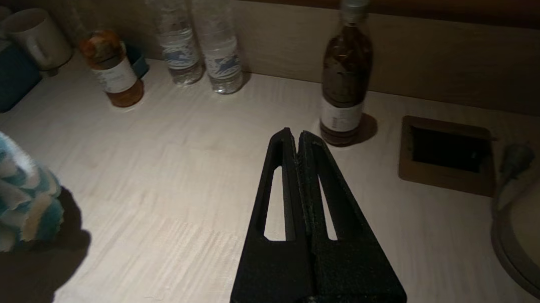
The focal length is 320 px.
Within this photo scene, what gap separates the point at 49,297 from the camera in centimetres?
38.2

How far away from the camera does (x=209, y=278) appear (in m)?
0.384

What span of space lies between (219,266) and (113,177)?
8.57 inches

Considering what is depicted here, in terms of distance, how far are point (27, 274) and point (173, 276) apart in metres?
0.188

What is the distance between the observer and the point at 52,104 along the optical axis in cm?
59.2

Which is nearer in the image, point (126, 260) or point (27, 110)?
point (126, 260)

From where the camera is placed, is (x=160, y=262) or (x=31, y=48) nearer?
(x=160, y=262)

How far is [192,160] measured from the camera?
0.489 meters

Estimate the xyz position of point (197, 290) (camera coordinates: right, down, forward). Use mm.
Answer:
(-85, 163, 377)

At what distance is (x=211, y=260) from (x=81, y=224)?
0.629 ft

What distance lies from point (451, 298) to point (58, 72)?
2.528 ft

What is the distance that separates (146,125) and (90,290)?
0.863 feet

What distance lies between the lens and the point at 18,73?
60.6 cm

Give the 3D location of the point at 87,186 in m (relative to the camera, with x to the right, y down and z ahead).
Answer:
(-0.269, 0.052, 0.474)

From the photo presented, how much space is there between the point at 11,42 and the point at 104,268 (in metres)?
0.477

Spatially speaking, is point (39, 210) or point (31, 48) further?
point (31, 48)

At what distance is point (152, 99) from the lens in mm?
580

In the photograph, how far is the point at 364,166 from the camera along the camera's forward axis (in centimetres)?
48.7

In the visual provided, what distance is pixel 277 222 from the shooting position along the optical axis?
0.428m

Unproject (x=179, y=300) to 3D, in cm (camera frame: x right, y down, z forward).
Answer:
(-10.4, 17.2, 36.9)

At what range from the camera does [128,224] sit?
43.2 cm
